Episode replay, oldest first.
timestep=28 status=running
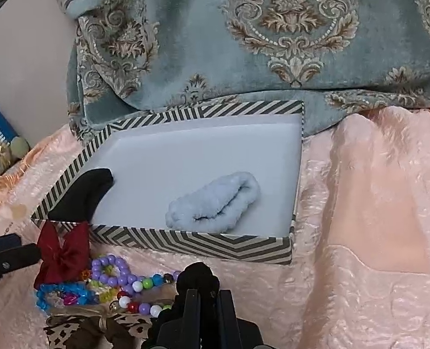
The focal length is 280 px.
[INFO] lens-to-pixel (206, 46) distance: 43.8 cm.
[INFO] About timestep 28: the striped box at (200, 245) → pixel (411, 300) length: 17.8 cm.
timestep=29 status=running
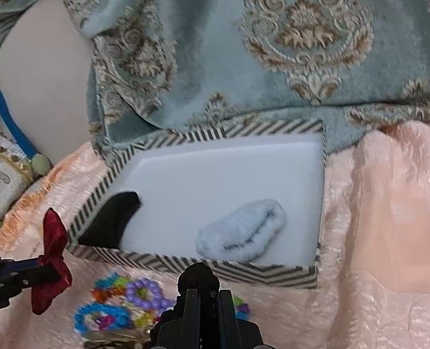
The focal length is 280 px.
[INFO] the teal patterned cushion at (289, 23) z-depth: 38.5 cm.
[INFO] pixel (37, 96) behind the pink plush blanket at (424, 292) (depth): 51.6 cm.
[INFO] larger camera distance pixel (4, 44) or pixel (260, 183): Pixel (4, 44).
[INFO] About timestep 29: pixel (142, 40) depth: 49.6 cm.
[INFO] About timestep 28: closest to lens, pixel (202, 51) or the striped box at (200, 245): The striped box at (200, 245).
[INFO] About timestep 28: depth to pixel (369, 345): 13.7 cm.
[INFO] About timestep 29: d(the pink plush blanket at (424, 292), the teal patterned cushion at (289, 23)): 40.3 cm.
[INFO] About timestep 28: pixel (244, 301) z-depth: 19.3 cm.
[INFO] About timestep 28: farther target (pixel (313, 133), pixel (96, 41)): Pixel (96, 41).
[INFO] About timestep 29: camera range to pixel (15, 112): 74.1 cm.
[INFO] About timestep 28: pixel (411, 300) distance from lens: 15.1 cm.
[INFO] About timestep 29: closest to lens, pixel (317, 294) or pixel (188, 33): Pixel (317, 294).
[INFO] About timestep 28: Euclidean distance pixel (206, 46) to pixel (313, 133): 23.1 cm.
